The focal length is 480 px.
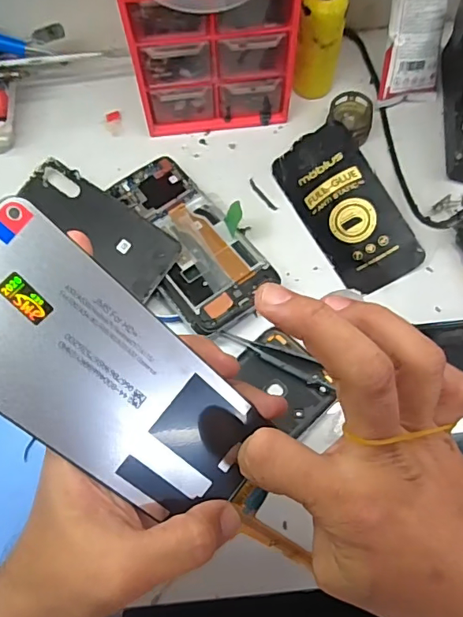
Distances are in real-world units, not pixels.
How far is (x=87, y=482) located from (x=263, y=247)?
26.8 centimetres

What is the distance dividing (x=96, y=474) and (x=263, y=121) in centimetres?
36.7

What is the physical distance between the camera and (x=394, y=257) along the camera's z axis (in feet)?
1.338

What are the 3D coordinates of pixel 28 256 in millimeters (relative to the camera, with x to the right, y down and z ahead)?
(-78, -18, 192)

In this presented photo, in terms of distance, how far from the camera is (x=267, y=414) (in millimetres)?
229

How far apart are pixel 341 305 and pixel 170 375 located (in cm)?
8.2

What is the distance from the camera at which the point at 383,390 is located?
0.178 metres

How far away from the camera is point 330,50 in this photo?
1.467 feet

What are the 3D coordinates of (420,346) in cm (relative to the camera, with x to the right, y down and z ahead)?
(7.7, 1.7, 19.7)

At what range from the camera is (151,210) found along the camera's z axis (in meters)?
0.411

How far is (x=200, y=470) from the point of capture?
0.715 feet

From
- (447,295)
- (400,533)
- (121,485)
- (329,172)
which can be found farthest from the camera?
(329,172)

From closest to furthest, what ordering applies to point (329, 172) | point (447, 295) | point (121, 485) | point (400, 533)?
point (400, 533)
point (121, 485)
point (447, 295)
point (329, 172)

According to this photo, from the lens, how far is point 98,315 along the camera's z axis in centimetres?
20.2

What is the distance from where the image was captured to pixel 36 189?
433 millimetres

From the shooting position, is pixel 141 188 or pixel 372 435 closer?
pixel 372 435

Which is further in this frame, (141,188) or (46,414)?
(141,188)

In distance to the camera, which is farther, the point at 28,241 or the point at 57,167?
the point at 57,167

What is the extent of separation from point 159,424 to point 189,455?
22 millimetres

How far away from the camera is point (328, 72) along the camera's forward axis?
0.465 metres

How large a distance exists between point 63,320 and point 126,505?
8.5 cm

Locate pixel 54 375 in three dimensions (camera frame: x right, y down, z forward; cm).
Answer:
(-7.2, 2.9, 19.4)

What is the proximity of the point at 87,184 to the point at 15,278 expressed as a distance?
0.253 meters
